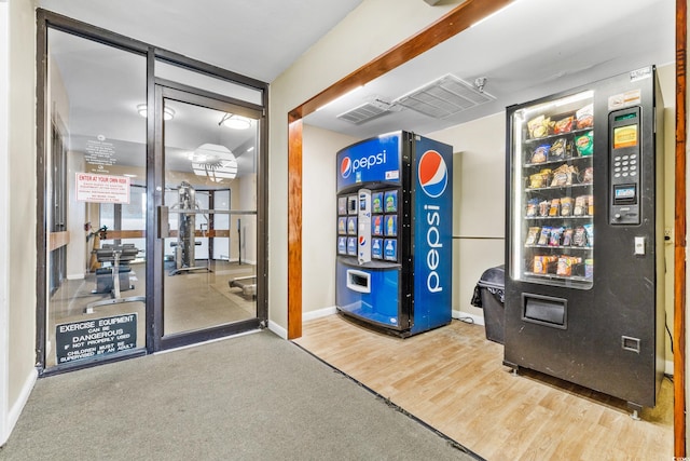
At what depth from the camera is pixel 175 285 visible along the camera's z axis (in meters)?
3.04

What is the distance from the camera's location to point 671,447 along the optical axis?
1.61 metres

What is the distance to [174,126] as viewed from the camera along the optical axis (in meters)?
2.99

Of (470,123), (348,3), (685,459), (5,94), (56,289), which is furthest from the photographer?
(470,123)

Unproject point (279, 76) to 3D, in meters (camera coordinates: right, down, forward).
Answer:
(-0.71, -1.68, 3.21)

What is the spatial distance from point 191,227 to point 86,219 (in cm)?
84

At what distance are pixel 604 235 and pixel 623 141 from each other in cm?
62

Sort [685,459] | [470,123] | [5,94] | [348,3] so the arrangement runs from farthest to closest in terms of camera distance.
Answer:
[470,123] → [348,3] → [5,94] → [685,459]

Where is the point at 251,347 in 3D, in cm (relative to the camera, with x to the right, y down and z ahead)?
(-91, 114, 289)

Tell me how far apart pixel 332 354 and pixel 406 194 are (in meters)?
1.82

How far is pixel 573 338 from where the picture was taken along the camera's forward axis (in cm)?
211

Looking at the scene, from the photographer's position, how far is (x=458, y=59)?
249 cm

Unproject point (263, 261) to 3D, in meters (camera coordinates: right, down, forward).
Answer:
(-0.94, 0.36, 3.41)

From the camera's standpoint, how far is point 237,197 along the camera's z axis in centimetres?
335

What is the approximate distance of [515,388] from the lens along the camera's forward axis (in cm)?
223

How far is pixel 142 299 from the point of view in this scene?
293cm

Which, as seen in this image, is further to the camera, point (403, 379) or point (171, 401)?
point (403, 379)

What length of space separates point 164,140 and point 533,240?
3.42 m

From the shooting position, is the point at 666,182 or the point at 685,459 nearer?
the point at 685,459

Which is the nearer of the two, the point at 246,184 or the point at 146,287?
the point at 146,287

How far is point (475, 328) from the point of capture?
3547 millimetres

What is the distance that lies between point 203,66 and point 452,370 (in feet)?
12.1

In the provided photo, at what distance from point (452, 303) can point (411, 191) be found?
67.6 inches
